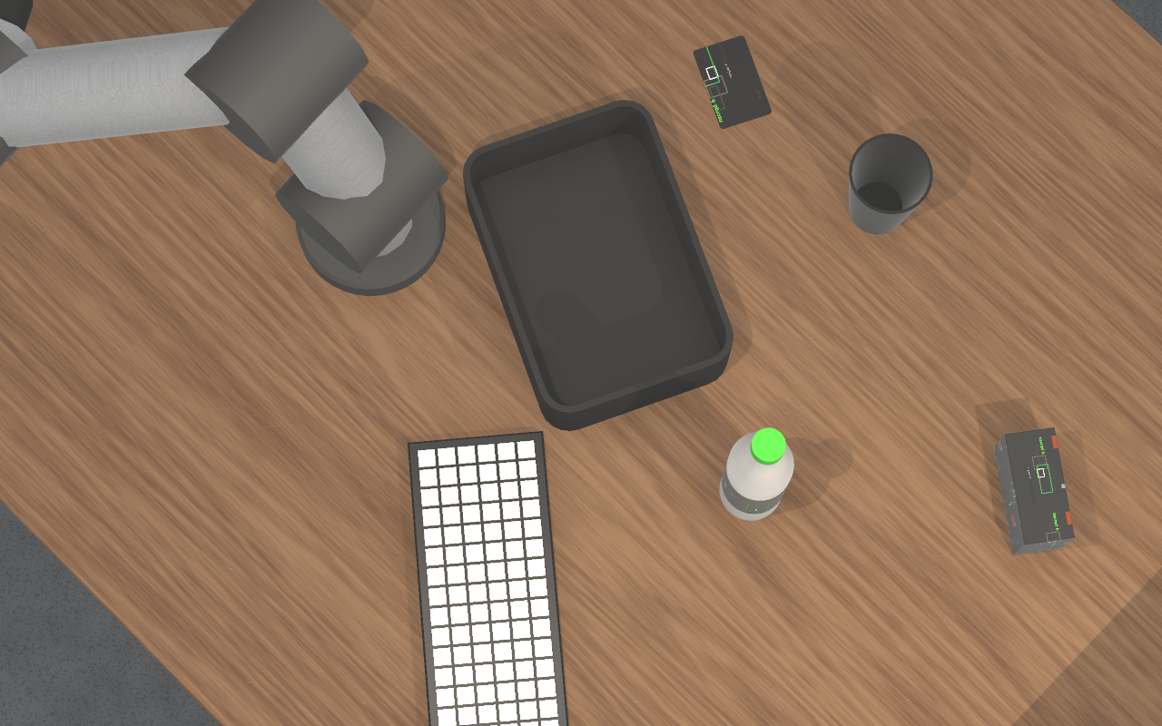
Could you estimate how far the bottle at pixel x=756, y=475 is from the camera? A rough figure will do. ~2.3 m
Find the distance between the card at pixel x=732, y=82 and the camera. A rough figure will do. ~2.6 m
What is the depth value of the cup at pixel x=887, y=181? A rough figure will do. ~2.6 m
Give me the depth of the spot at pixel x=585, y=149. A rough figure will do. ~2.6 m
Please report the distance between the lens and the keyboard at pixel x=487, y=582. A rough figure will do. ~2.5 m
